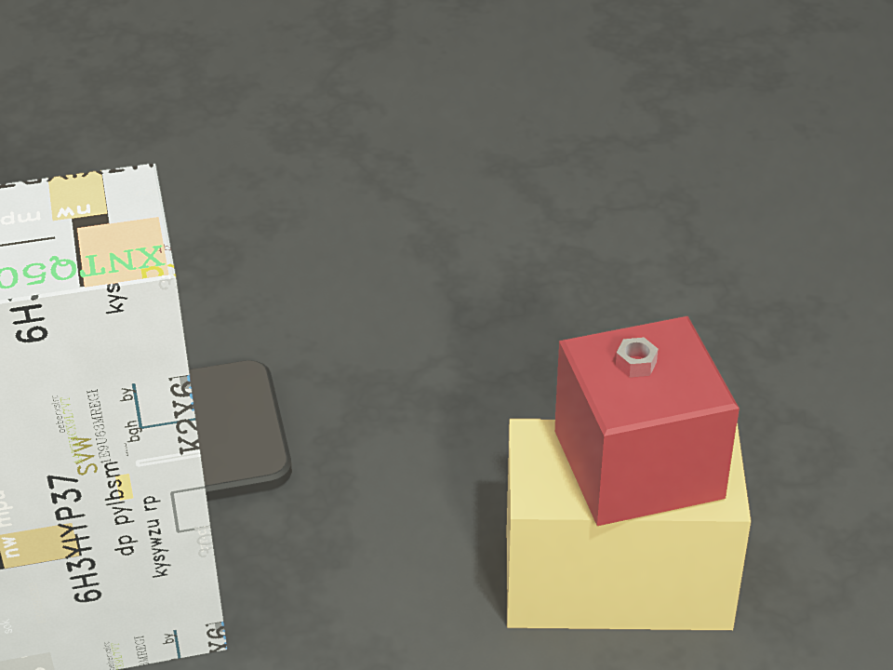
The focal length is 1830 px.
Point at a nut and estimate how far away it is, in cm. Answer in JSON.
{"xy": [636, 350], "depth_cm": 64.8}
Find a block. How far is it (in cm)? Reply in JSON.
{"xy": [645, 422], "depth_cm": 62.7}
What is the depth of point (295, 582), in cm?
71.9
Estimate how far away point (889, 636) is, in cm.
69.9
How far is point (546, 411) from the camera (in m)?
0.788
